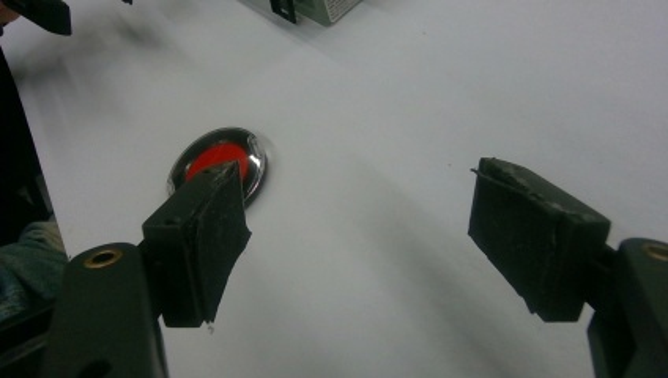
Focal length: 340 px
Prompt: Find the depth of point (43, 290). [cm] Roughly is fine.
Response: 26cm

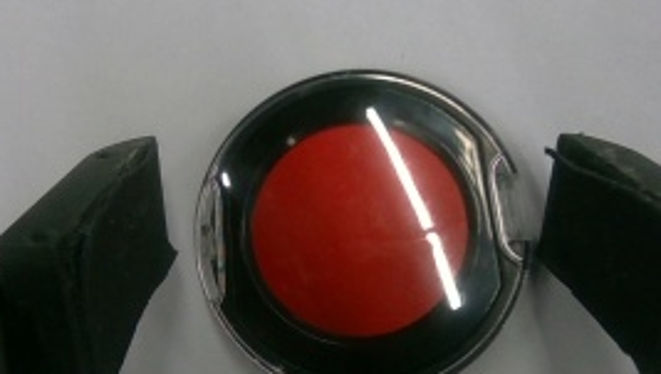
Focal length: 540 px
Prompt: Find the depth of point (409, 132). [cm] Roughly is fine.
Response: 10cm

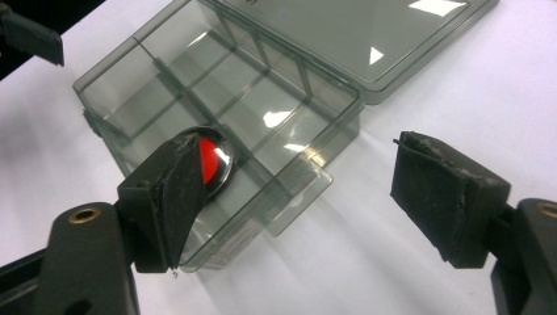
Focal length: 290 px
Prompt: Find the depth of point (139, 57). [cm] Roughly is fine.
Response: 25cm

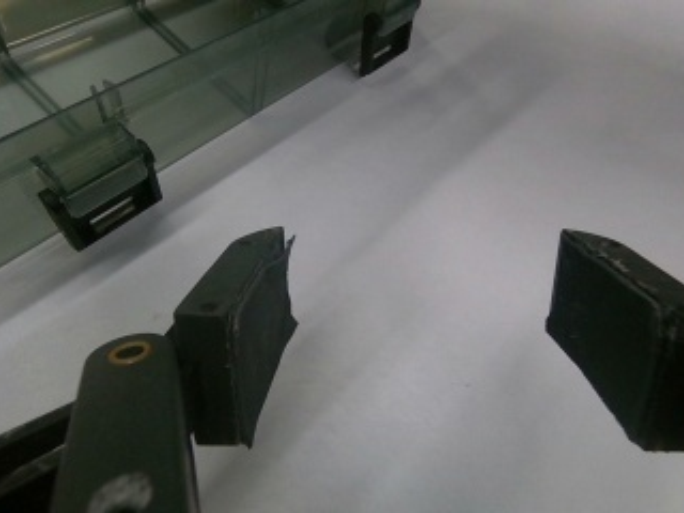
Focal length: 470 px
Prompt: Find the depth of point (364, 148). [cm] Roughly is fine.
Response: 17cm

